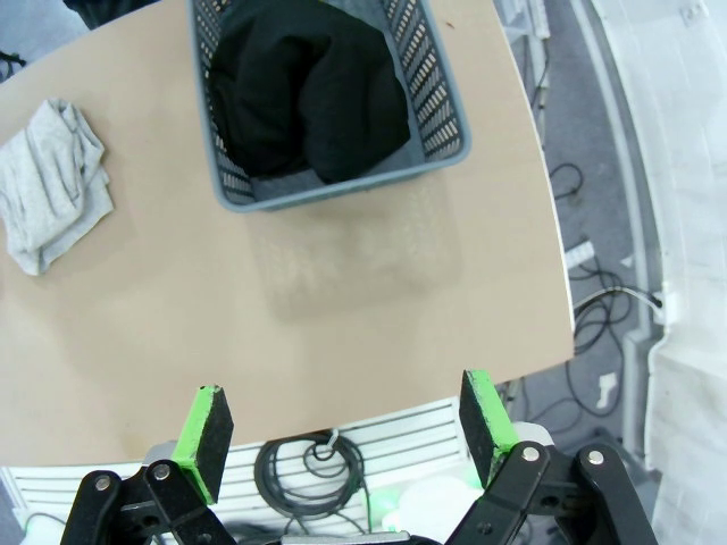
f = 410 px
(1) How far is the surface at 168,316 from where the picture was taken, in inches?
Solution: 17.8 inches.
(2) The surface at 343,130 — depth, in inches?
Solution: 12.7 inches.
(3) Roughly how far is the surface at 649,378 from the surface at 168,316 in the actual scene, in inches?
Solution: 69.8 inches.
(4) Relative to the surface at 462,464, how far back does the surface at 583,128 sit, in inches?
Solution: 27.9 inches.
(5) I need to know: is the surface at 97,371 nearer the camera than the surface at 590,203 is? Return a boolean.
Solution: True
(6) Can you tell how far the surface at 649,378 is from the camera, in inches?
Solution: 56.1 inches.
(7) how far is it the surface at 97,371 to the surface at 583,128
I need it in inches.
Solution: 64.9 inches.
